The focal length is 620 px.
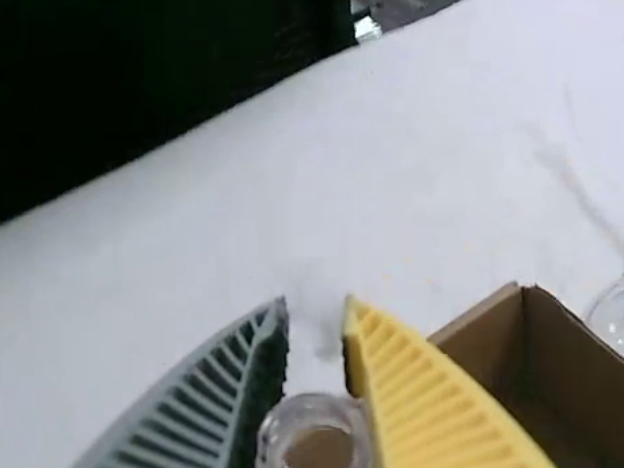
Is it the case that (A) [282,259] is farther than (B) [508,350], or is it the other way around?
(A) [282,259]

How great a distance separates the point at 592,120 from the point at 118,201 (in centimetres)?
21.1

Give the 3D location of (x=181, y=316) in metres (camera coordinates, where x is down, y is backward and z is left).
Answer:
(0.031, -0.237, 0.050)

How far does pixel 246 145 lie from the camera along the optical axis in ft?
0.94

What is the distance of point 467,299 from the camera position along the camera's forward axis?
219mm

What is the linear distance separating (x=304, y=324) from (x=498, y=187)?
0.10m

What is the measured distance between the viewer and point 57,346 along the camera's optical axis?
0.24 m

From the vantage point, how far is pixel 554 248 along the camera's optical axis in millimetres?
226

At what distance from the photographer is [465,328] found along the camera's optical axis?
0.15 meters

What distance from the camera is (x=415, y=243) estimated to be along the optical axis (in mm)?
237

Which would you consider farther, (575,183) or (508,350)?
(575,183)

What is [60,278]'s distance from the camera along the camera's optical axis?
0.845 feet

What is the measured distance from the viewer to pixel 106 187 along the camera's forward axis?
0.29 metres

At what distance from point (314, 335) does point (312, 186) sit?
0.237 ft

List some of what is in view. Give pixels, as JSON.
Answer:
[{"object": "topless bottle", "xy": [308, 463]}]

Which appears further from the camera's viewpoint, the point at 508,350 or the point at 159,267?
the point at 159,267

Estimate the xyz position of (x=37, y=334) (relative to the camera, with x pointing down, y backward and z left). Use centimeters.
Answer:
(3.8, -24.3, 10.5)

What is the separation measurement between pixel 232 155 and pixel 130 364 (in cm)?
10.5
